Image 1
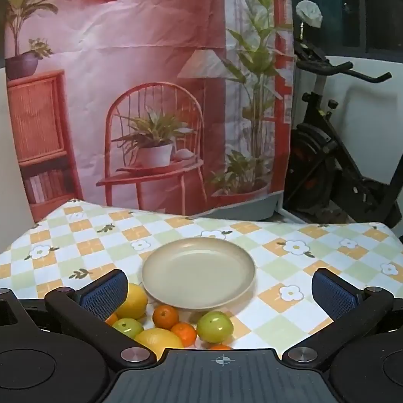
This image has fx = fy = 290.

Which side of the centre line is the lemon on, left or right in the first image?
Left
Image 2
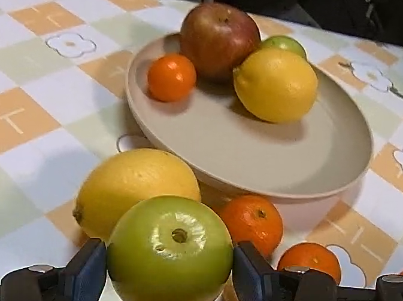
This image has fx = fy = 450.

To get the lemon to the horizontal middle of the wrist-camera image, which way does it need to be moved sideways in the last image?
Left
